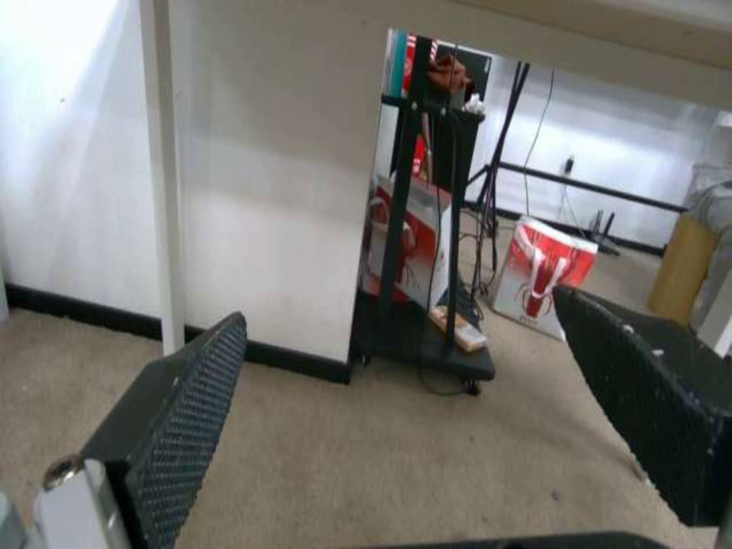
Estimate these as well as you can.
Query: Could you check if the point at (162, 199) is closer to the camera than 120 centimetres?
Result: yep
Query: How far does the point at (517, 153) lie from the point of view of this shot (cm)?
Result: about 279.5 centimetres
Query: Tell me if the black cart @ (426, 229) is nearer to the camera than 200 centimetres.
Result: yep
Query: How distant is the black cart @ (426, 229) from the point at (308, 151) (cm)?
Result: about 37.8 centimetres
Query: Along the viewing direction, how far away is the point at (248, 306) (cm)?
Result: about 93.1 centimetres
